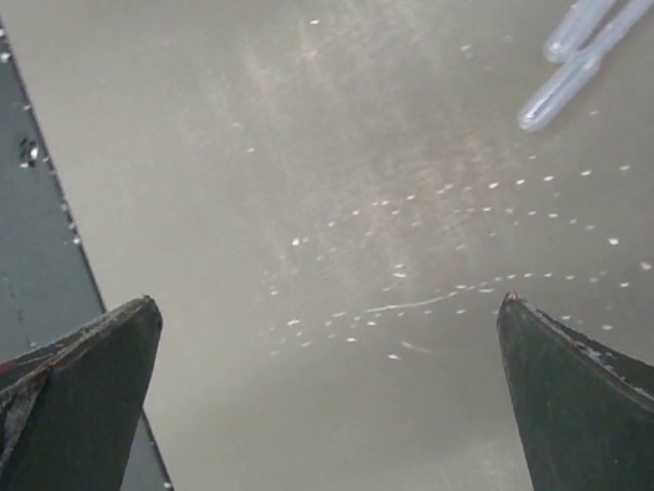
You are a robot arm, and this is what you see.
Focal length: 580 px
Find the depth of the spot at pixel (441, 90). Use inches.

Approx. 10.4 in.

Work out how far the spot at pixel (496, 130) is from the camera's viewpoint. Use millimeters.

Approx. 255 mm.

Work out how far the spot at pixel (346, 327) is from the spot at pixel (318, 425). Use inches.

Approx. 2.1 in.

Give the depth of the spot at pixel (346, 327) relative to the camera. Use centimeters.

Approx. 28.9 cm.

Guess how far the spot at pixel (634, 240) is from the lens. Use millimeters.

Approx. 235 mm.

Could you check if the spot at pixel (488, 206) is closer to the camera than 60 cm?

Yes.

